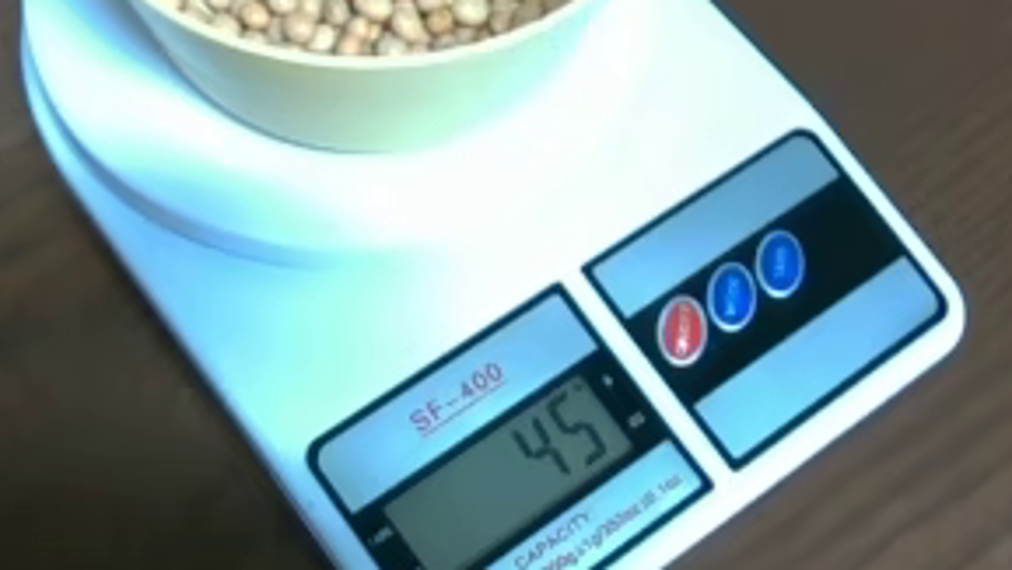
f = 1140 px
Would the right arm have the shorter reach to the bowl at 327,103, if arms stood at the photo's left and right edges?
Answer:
no
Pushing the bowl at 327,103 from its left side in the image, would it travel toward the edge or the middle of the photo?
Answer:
the middle
